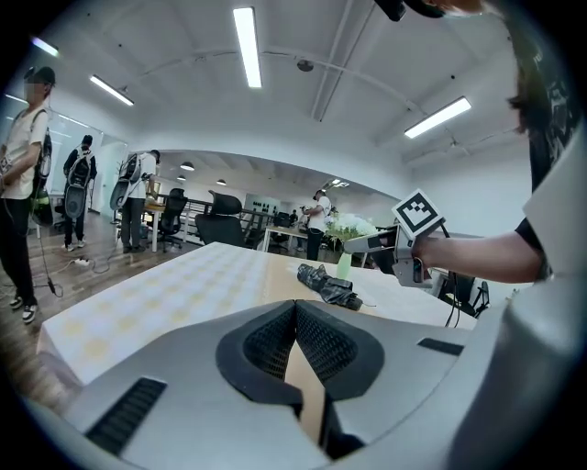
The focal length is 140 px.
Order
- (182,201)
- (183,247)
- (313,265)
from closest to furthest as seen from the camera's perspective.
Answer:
1. (313,265)
2. (182,201)
3. (183,247)

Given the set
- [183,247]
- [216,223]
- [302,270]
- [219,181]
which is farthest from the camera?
[219,181]

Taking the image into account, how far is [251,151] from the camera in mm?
2788

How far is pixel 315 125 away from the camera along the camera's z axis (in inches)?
110.67

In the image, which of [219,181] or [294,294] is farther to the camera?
[219,181]

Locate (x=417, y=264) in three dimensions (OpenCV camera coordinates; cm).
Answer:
(19.4, 4.9, 17.1)

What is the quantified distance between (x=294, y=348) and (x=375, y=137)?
442.0 centimetres

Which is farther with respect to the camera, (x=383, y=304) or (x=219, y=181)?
(x=219, y=181)

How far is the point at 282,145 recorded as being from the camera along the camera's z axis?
9.282 ft

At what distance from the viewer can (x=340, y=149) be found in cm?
294.9

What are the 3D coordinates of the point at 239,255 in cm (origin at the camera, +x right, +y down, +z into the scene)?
(-27.1, 11.1, 67.1)

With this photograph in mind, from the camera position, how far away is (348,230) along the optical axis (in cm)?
54.8

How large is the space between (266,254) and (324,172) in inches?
111.09

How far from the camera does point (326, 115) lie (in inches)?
105.28

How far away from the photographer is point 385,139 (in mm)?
2660

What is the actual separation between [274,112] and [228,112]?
113.6cm

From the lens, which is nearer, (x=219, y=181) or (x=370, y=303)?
(x=370, y=303)

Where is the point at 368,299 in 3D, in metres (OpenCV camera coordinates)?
(0.284, 0.251, 0.460)

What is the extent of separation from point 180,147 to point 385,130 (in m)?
5.11

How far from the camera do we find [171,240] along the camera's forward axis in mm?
2571

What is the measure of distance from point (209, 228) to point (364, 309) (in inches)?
38.28

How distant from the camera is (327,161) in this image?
2.96 meters

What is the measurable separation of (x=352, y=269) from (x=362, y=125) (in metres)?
3.66
